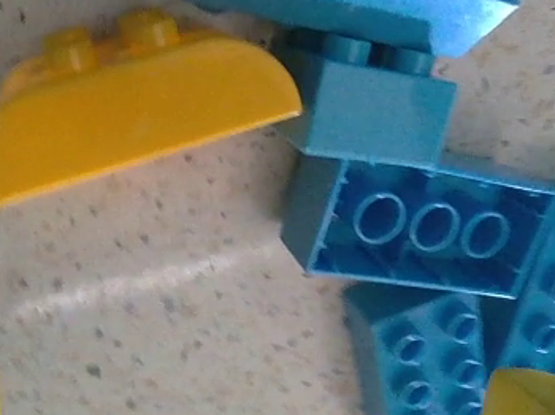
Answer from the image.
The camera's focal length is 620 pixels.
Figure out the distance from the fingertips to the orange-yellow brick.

around 0.052 m

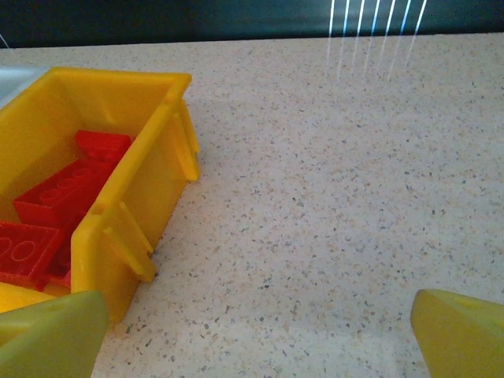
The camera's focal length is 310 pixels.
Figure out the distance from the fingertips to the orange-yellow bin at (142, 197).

around 0.118 m

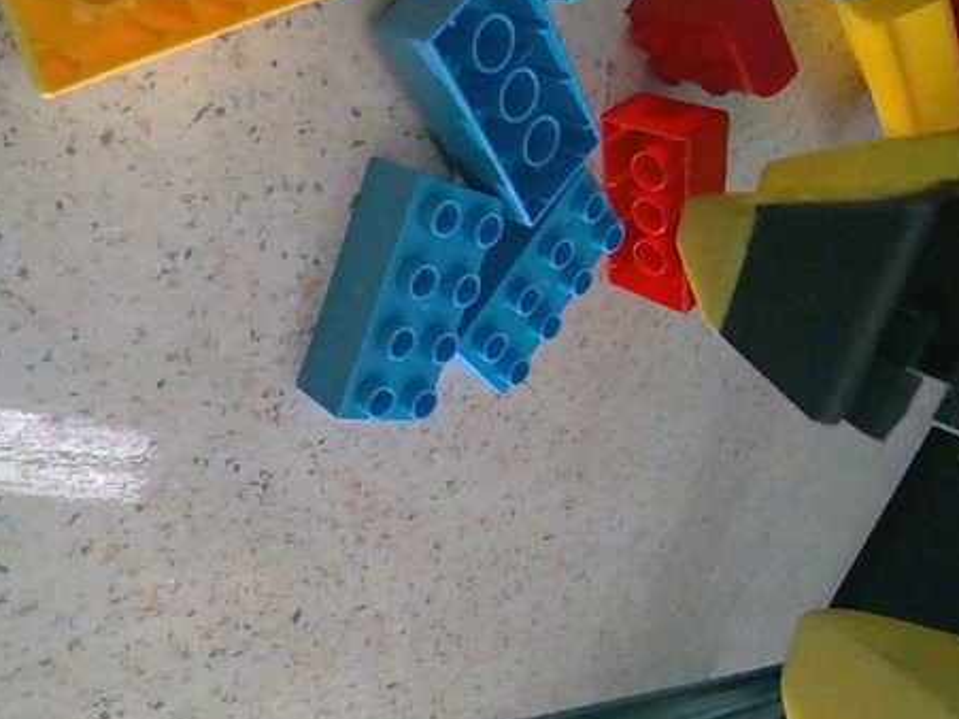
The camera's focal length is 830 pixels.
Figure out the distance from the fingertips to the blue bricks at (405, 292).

around 0.116 m

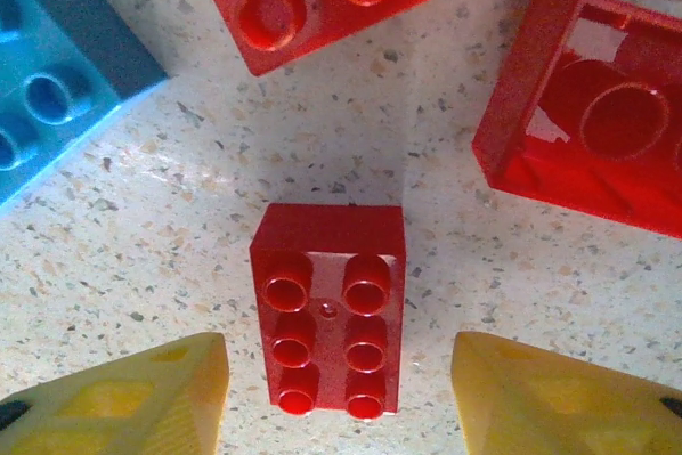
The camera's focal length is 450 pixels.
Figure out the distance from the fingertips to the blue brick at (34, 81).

around 0.076 m

